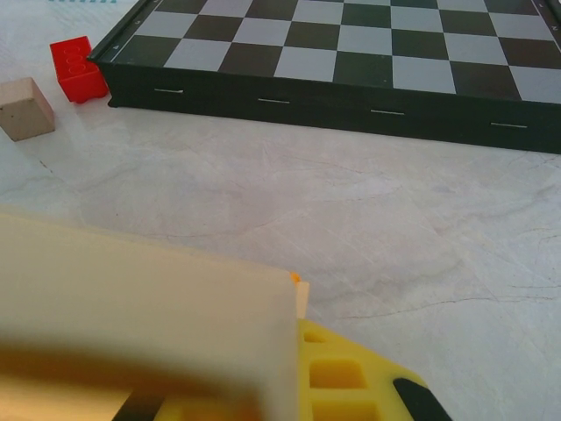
1. Ranking the spot at pixel 159,213 and the spot at pixel 236,394 by distance from the camera, which comes out farther?
The spot at pixel 159,213
2. Kindly provide the distance between the tan block at 26,110 and the small red block at 77,68. (in metres)
~0.057 m
3. Need depth of the tan block at 26,110 from the camera. (in metres)
~0.243 m
4. Quick one: depth of the small red block at 77,68 in metres?
~0.277 m
5. Give me the depth of the spot at pixel 423,146. (in metres)
~0.248 m
